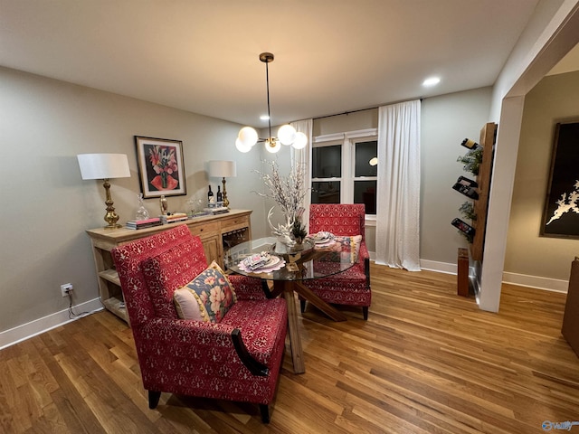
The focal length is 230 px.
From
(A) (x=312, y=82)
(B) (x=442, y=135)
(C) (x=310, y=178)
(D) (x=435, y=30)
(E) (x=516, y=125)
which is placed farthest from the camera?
(C) (x=310, y=178)

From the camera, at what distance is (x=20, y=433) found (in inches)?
51.6

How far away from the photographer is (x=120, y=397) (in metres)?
1.51

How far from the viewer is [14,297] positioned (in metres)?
2.07

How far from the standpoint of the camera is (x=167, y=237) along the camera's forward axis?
1.60 meters

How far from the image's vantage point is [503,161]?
6.77 ft

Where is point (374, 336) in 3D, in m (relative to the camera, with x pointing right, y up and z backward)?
(0.74, -1.06, -2.02)

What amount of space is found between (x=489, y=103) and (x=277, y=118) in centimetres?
288

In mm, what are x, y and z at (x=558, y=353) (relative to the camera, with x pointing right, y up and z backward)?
(2055, -1040, -1748)

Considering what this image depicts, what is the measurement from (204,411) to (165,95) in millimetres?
3062

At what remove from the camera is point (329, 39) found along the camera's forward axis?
170cm

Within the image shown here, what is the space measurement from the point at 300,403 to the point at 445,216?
2.96m

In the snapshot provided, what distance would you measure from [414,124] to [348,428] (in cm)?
334

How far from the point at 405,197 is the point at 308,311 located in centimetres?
213

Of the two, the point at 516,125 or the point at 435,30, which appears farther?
the point at 516,125

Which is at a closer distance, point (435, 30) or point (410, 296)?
point (435, 30)

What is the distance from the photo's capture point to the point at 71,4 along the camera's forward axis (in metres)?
1.28

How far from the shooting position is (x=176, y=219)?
2783 millimetres

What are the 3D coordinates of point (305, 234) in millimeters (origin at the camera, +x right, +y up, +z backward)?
(146, -163, -2113)

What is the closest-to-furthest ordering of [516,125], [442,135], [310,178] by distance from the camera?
[516,125], [442,135], [310,178]

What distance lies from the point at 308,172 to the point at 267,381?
331cm

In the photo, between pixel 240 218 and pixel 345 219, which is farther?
pixel 240 218

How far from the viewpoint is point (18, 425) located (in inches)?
53.3
